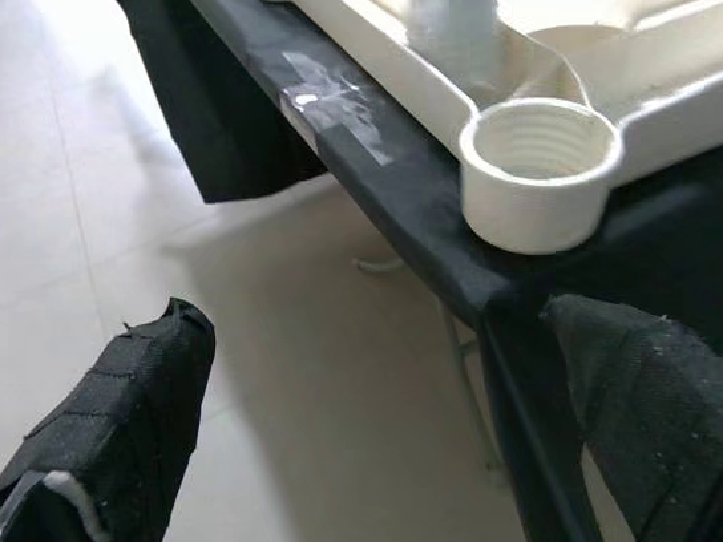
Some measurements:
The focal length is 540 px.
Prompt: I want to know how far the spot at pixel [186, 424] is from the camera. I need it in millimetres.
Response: 86 millimetres, roughly.

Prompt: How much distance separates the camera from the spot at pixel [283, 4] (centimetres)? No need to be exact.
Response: Looks like 44 centimetres.

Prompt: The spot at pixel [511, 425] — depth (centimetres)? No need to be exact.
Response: Looks like 23 centimetres.

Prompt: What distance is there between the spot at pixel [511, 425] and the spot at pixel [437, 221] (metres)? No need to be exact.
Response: Close to 0.10 metres.

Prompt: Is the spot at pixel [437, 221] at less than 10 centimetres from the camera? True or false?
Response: False

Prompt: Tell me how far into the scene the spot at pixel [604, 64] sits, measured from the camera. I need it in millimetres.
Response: About 271 millimetres.

